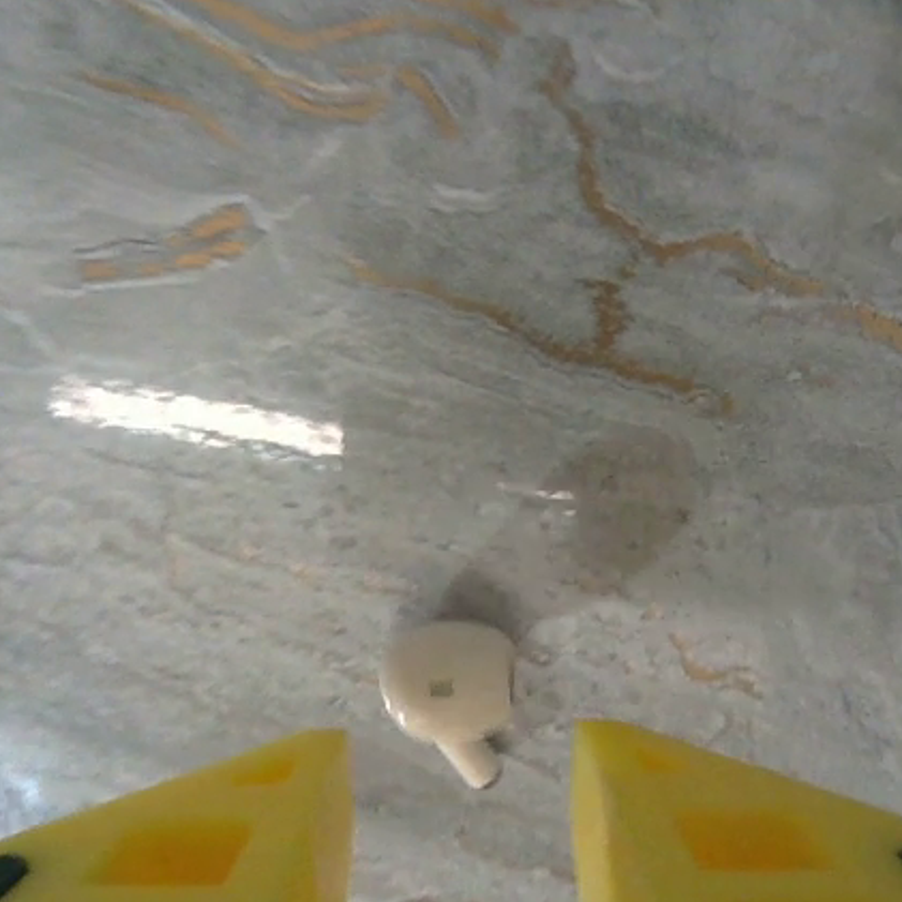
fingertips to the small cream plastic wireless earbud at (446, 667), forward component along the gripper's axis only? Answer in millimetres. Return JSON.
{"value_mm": 18}
